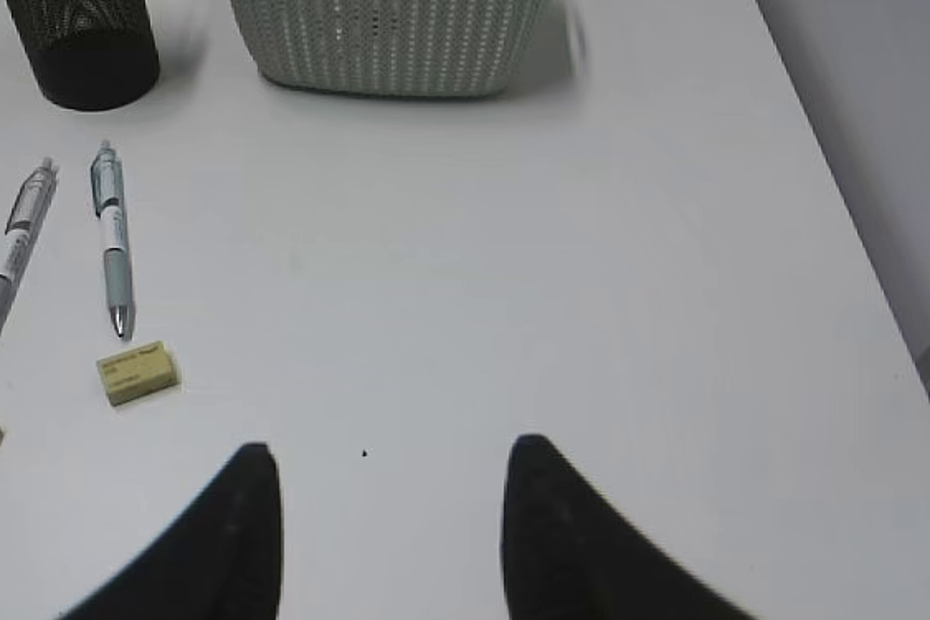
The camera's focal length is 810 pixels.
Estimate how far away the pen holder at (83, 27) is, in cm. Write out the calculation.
Actual size ≈ 7.1 cm
Opposite edges: (25, 46), (147, 17)
Apparent size = √((147 - 25)² + (46 - 17)²) = 125 px
Depth = focal length · actual size / apparent size = 810 · 7.1 / 125 = 46.0 cm
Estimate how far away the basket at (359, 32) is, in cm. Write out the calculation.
Actual size ≈ 17.1 cm
Opposite edges: (241, 33), (529, 33)
Apparent size = 529 - 241 = 288 px
Depth = focal length · actual size / apparent size = 810 · 17.1 / 288 = 48.1 cm
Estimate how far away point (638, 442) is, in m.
0.380
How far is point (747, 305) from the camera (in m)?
0.431
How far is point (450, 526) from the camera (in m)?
0.351
